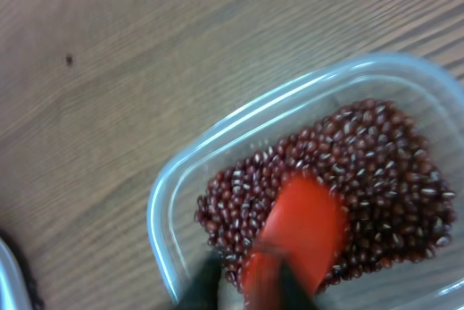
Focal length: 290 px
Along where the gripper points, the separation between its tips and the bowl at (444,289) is 5.6 cm.
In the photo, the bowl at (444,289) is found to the right of the gripper.
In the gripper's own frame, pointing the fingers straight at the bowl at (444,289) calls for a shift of 11.7 cm to the right and 7.4 cm down.
